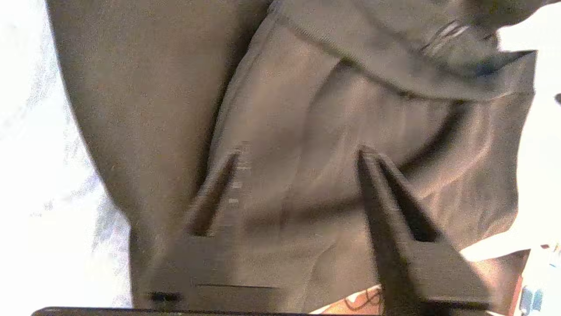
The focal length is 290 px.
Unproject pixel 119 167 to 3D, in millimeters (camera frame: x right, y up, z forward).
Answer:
(-84, -3, 147)

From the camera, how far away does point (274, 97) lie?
200 mm

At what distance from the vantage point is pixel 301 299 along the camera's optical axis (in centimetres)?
25.7

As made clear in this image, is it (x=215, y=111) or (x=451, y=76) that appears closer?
(x=215, y=111)

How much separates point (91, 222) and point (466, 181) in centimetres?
42.3

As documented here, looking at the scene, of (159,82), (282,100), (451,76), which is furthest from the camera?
(451,76)

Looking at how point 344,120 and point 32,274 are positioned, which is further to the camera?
point 344,120

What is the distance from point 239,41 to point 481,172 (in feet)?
1.299

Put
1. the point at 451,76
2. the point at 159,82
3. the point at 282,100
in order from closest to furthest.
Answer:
the point at 159,82 → the point at 282,100 → the point at 451,76

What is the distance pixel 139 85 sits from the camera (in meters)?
0.147

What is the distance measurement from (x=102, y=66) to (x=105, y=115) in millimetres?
24

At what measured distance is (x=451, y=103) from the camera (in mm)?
315

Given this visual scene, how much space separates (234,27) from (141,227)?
0.128 metres

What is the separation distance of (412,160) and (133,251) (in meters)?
0.251

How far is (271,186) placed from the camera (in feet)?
0.664

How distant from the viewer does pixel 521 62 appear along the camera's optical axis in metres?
0.369

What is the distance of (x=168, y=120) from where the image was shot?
158 millimetres

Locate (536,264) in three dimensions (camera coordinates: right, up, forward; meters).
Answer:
(0.924, -0.373, 1.026)

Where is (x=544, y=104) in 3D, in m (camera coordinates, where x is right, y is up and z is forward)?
(0.388, 0.084, 0.419)

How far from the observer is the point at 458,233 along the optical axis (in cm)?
39.1

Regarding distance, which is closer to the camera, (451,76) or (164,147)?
(164,147)

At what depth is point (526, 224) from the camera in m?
0.656
